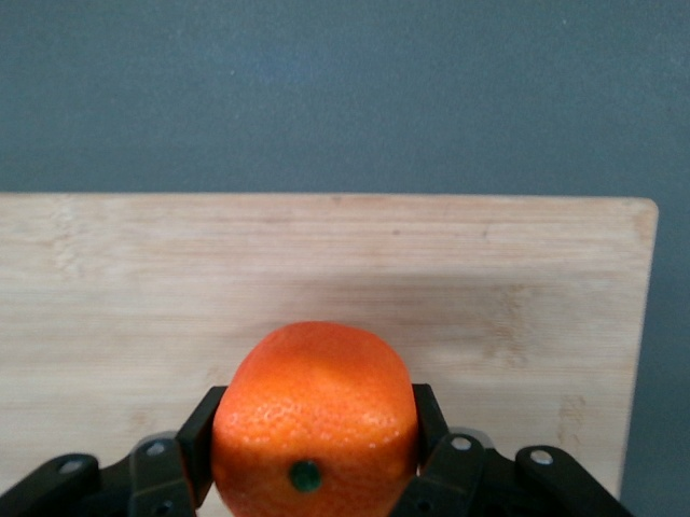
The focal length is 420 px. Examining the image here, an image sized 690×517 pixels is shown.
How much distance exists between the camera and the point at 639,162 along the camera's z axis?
6.93 inches

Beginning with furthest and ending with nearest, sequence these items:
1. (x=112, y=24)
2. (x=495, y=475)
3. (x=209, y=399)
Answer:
(x=112, y=24) → (x=209, y=399) → (x=495, y=475)

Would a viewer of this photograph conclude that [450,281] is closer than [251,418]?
No

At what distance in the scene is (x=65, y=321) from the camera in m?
0.17

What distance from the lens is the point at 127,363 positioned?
0.18 metres

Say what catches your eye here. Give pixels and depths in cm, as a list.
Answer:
- orange (315, 414): 11.5 cm
- board (325, 260): 17.0 cm

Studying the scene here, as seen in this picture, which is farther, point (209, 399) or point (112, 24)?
point (112, 24)

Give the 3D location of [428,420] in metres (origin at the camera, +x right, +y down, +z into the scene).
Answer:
(0.024, 0.048, 0.127)

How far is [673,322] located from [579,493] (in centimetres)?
14.0

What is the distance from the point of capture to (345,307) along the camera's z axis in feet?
0.57

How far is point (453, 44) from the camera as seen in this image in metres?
0.17

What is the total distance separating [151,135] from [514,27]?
156mm

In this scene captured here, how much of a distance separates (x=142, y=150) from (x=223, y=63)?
5.0cm

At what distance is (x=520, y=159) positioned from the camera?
0.577ft

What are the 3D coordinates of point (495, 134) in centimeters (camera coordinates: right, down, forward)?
(6.2, -5.4, 17.4)

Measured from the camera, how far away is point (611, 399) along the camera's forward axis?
0.18 m

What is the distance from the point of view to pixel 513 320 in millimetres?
173

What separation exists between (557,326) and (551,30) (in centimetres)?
12.1
